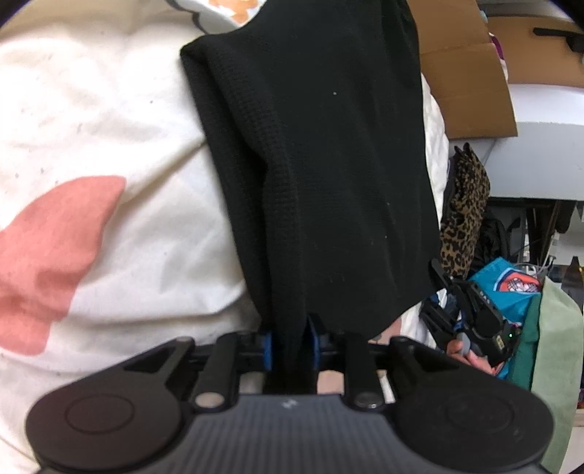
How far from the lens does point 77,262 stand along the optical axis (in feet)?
0.23

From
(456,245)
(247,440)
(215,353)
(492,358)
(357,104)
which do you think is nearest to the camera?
(247,440)

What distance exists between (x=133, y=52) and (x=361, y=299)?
21.4 centimetres

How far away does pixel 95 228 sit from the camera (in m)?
0.07

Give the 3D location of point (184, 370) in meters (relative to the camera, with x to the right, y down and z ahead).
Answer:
(-0.035, 0.038, 0.078)

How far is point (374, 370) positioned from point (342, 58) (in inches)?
8.27

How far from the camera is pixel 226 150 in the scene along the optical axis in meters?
0.11

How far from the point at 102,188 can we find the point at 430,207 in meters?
0.37

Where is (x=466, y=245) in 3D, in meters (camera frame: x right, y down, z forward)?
(0.355, -0.021, 0.455)

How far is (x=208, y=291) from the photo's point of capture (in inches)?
4.51

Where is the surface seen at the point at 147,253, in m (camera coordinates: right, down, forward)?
(-0.053, -0.001, 0.091)

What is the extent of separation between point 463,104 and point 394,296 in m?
0.54

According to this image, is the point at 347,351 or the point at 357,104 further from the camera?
the point at 357,104

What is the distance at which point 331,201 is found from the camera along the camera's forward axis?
0.545 ft

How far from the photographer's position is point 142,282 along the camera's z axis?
90 mm

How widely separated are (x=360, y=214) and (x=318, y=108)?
0.08 metres

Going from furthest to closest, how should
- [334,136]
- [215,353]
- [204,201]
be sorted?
[334,136] → [204,201] → [215,353]

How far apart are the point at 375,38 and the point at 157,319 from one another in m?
0.31

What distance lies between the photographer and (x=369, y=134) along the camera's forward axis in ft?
0.66

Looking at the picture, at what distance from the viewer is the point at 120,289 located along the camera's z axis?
8.4 cm

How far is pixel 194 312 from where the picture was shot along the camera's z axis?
0.357ft

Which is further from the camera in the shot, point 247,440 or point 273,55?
point 273,55
